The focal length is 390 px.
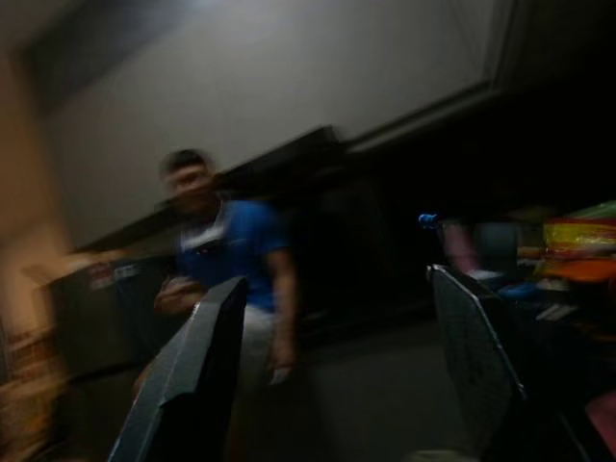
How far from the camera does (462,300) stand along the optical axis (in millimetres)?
90

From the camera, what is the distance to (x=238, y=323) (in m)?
0.097

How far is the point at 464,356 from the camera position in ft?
0.294

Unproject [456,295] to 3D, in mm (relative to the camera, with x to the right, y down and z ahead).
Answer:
(36, 17, 94)

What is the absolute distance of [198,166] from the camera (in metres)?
1.249

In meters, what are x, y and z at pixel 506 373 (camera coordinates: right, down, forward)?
(0.036, 0.027, 0.070)

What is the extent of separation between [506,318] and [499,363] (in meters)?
0.011

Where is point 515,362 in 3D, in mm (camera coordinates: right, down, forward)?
(38, 25, 71)

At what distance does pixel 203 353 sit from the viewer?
0.074 m

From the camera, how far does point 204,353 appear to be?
0.074 m

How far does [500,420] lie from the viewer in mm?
71

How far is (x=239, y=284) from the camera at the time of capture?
102 mm

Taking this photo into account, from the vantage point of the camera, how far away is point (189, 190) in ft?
4.038
